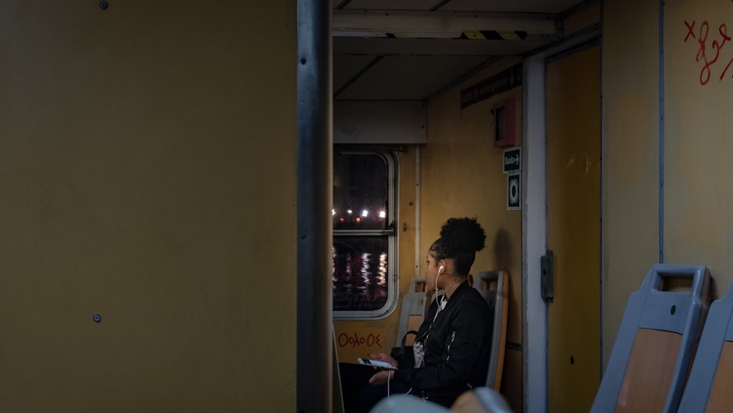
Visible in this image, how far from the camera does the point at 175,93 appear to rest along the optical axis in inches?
120

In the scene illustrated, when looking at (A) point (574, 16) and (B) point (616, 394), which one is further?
(A) point (574, 16)

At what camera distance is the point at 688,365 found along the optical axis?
374 centimetres

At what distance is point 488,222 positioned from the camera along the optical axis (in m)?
6.58

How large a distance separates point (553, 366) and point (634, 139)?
5.85ft

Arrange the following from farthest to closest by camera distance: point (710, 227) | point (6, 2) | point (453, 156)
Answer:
point (453, 156)
point (710, 227)
point (6, 2)

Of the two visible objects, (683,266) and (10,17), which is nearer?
(10,17)

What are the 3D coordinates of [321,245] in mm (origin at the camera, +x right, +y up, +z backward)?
(-149, -130, -3059)

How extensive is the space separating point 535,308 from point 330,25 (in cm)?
317

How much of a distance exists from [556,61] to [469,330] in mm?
1744

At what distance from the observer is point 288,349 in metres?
3.03

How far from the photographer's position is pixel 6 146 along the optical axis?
9.90 ft

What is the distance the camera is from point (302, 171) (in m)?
3.03

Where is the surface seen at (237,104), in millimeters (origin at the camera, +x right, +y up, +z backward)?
(-435, 343, -3067)

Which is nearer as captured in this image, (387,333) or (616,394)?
(616,394)

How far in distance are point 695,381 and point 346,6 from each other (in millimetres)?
2842

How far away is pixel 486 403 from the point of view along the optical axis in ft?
3.78

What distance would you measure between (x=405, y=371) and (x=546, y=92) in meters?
1.97

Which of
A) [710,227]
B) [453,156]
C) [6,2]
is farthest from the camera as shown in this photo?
[453,156]

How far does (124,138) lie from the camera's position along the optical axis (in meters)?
3.04

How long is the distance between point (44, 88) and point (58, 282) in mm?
643

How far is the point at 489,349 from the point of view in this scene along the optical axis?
5977 millimetres

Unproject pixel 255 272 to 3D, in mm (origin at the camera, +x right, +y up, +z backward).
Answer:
(-373, -221, -3051)
